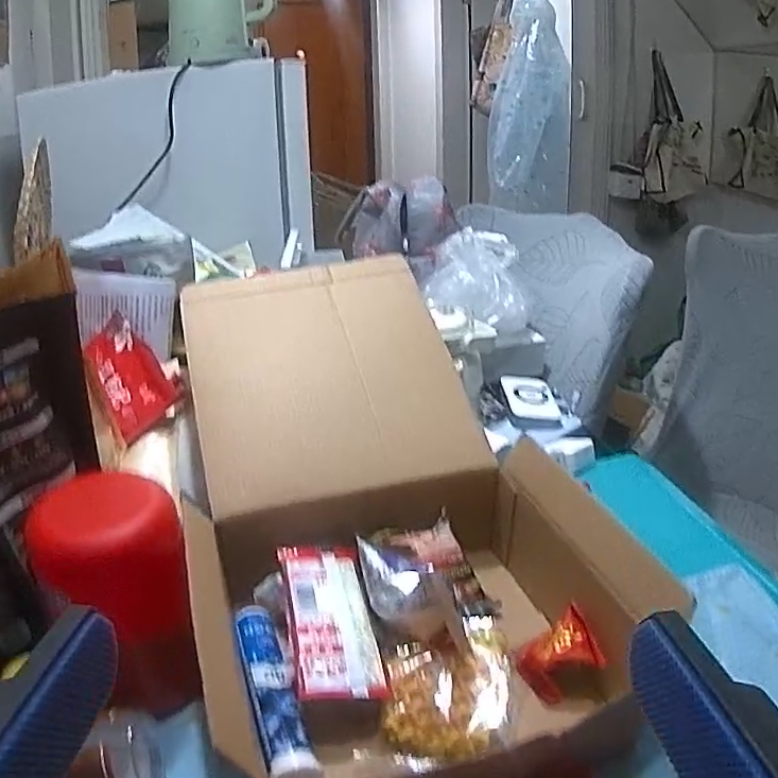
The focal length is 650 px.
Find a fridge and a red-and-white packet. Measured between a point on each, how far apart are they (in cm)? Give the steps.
Fridge: pixel (190, 165), depth ≈ 102.6 cm
Red-and-white packet: pixel (330, 637), depth ≈ 40.9 cm
Gap across the image ≈ 64.6 cm
Depth gap = 102.6 - 40.9 = 61.7 cm
Straight-line distance = √(gap across the image² + depth gap²) = √(64.6² + 61.7²) = 89.3 cm
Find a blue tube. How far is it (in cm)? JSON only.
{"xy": [272, 690], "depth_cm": 39.2}
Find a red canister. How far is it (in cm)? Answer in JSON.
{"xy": [110, 568], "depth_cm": 35.0}
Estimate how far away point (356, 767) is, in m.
0.370
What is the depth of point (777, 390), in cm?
92.7
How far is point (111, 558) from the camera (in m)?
0.349
